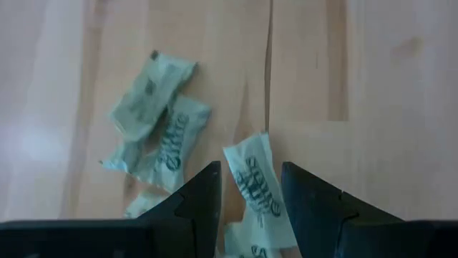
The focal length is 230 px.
Question: For a two-finger grasp, how wide is the pale green sachet @ (166, 72) in inches? A rough figure will do.
Answer: 1 inch

Question: Estimate depth: the pale green sachet @ (166, 72). In inches, please. A rough figure will do.
Answer: 6 inches

